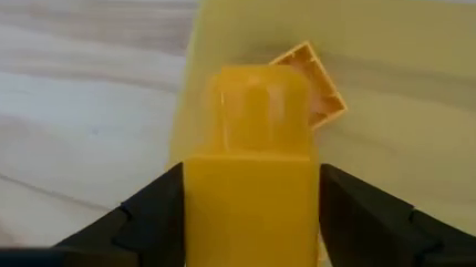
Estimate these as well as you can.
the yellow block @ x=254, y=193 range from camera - 0.088 m
